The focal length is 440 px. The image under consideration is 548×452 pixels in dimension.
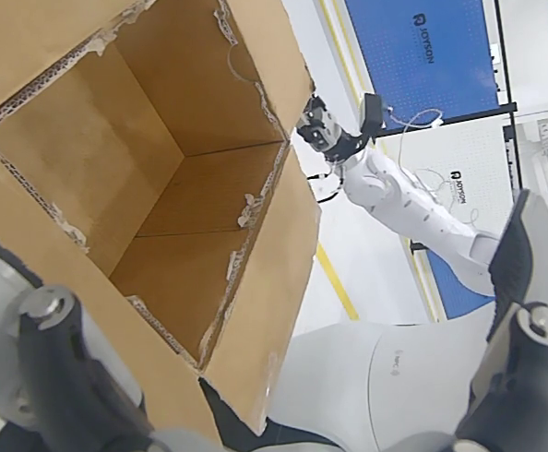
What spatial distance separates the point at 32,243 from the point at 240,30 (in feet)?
1.043

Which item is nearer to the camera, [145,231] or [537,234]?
[537,234]

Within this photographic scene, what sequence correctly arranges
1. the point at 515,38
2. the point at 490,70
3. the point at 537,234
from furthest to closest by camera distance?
the point at 515,38, the point at 490,70, the point at 537,234

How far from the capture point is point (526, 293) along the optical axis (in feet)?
0.304

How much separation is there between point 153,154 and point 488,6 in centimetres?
357.5

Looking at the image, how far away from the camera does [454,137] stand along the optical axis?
3.417 m

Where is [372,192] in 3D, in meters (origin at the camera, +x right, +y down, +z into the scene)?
(0.183, -0.062, 0.815)

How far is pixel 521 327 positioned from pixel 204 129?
1.695ft

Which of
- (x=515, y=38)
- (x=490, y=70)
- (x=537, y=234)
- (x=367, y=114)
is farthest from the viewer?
(x=515, y=38)

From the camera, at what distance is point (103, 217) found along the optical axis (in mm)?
470

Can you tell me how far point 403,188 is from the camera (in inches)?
32.19

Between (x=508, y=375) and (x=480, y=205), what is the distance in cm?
407.4

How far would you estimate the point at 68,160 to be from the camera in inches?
17.04

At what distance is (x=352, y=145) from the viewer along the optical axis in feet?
2.494

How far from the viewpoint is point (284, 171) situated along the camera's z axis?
0.509m

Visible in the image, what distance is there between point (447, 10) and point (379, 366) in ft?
9.220

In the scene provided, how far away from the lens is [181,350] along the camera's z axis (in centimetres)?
33.7

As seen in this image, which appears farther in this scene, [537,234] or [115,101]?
[115,101]

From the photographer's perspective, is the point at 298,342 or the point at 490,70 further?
the point at 490,70

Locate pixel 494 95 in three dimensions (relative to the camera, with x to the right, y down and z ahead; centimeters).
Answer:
(160.7, -94.2, 301.9)

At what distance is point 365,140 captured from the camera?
0.727 m

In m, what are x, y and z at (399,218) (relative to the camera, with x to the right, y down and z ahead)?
(0.239, -0.015, 0.837)

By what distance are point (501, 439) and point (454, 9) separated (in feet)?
10.484
